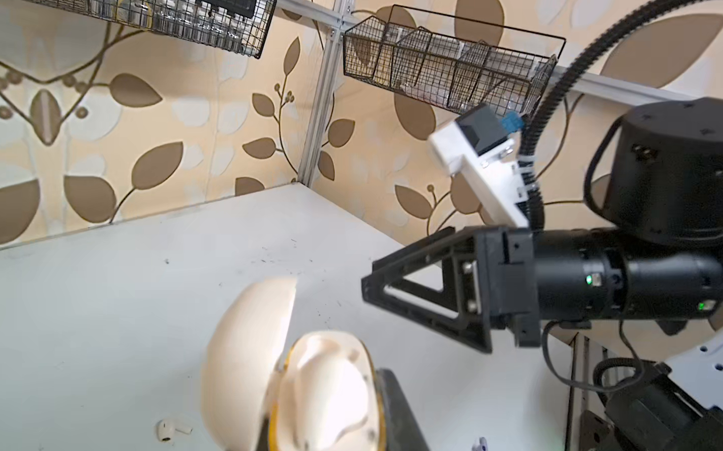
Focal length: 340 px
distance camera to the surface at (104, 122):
50.0 cm
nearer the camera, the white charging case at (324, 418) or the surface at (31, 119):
the white charging case at (324, 418)
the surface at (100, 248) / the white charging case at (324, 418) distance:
59.8 cm
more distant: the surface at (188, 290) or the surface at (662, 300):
the surface at (188, 290)
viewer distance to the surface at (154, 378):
36.9 cm
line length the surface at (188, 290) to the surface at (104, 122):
29.5 cm
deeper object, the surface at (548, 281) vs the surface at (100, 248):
the surface at (100, 248)
